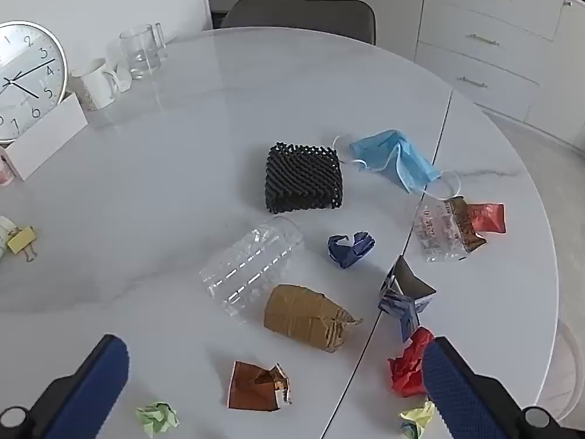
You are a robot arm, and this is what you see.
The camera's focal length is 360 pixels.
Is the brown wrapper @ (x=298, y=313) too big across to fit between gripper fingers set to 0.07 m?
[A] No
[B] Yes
[A] No

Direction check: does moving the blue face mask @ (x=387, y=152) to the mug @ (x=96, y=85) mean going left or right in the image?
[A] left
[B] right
[A] left

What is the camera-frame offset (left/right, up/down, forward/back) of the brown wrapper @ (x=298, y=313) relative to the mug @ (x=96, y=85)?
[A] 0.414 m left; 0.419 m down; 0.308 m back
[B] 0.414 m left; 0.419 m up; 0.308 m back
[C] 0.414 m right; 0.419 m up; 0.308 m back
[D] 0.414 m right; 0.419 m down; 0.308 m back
[D] 0.414 m right; 0.419 m down; 0.308 m back

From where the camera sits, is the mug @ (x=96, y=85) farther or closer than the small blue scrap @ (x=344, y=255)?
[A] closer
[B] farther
[B] farther

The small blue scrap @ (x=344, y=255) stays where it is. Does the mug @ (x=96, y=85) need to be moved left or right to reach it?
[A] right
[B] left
[A] right

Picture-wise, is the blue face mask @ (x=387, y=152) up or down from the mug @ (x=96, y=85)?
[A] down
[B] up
[A] down

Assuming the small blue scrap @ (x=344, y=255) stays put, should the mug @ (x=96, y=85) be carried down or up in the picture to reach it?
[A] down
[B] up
[A] down

